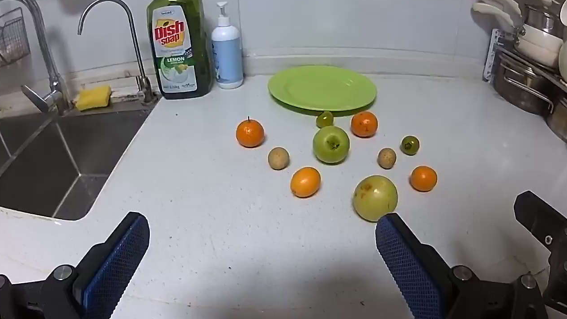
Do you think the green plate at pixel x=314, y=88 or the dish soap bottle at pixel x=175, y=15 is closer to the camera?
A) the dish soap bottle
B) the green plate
A)
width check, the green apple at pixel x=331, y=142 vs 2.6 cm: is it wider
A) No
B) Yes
B)
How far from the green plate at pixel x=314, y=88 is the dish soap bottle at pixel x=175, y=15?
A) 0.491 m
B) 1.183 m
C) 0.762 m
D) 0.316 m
D)
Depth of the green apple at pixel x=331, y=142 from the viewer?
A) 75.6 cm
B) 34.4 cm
B)
